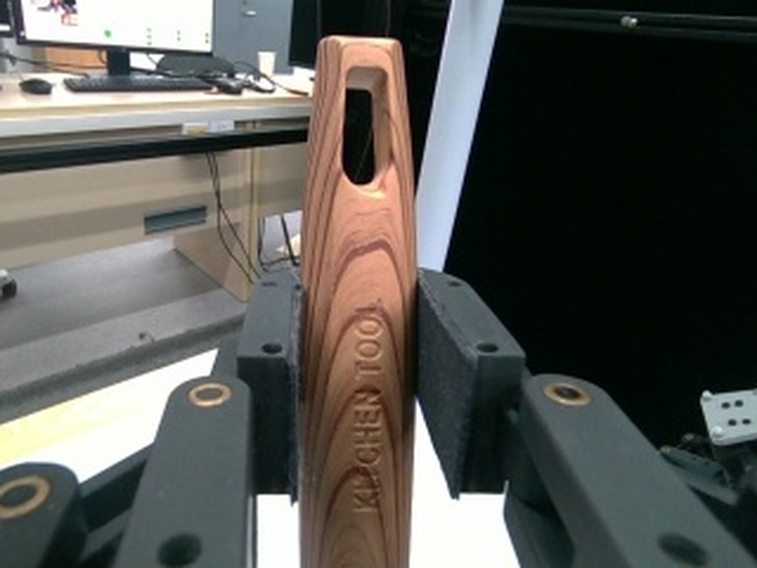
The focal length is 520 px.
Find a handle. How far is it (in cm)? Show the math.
Pixel: (360, 266)
Endpoints: (306, 302), (415, 302)
Apparent size = 415 − 306 = 109 px
Physical size ≈ 2.1 cm
Distance = focal length × physical size ÷ apparent size = 520 × 2.1 ÷ 109 = 10.0 cm
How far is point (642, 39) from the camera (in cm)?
98.3
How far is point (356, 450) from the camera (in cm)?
9.6
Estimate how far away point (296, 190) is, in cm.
185.8
